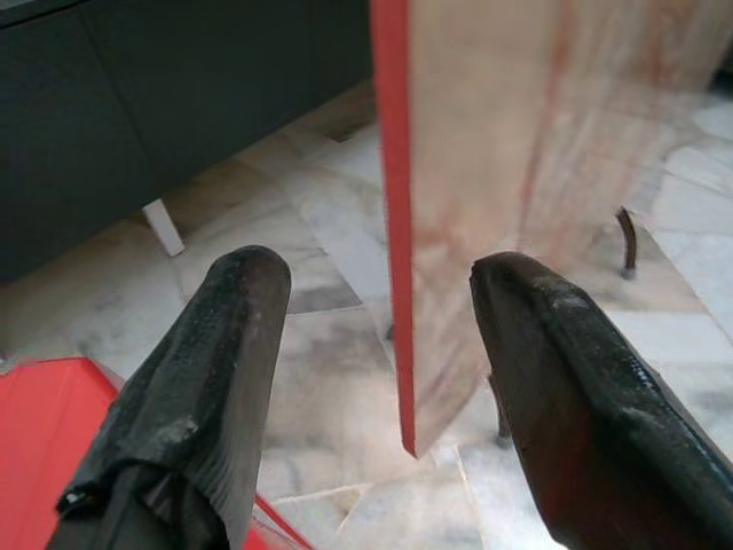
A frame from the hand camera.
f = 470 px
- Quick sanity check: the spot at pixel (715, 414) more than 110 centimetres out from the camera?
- Nope.
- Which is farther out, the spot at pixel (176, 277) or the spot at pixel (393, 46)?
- The spot at pixel (176, 277).
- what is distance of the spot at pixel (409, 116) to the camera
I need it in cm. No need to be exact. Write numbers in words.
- Nineteen centimetres.
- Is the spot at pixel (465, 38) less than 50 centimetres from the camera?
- Yep.
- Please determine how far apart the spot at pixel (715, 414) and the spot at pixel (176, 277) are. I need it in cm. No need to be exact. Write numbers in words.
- One hundred three centimetres.
